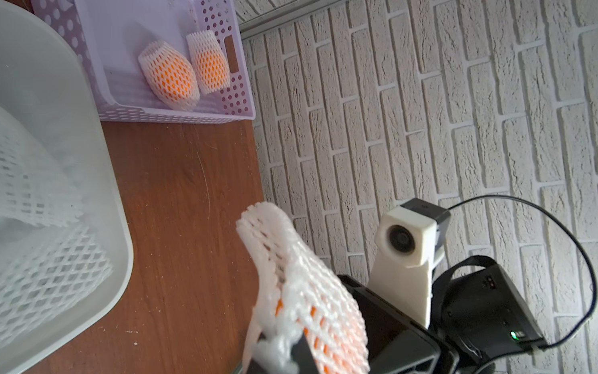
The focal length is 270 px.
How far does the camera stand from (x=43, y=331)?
0.19 metres

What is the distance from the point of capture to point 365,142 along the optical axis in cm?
68.5

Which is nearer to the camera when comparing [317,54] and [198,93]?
[198,93]

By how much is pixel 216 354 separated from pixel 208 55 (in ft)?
1.59

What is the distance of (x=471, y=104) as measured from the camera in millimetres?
611

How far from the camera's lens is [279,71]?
73.2cm

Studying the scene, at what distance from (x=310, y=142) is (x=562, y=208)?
549 mm

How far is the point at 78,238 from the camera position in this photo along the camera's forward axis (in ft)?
0.74

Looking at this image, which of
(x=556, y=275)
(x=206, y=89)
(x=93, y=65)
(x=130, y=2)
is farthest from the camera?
(x=556, y=275)

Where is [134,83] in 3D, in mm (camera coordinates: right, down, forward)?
(-231, -137, 364)

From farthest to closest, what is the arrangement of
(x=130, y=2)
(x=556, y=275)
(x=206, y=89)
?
(x=556, y=275), (x=206, y=89), (x=130, y=2)

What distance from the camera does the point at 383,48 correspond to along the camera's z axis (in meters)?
0.65

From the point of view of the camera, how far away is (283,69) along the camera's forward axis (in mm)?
729

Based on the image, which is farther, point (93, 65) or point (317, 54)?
point (317, 54)

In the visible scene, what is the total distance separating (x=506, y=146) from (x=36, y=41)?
30.18 inches

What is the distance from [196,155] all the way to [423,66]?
535mm

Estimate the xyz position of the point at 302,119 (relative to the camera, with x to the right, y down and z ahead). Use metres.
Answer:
(0.007, -0.169, 0.726)

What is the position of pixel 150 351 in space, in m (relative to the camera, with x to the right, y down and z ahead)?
(-0.190, 0.196, 0.335)

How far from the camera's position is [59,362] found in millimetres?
243

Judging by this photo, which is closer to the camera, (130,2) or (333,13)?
(130,2)

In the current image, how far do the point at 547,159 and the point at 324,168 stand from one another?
46.2cm

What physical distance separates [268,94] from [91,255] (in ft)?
1.98

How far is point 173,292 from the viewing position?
384mm
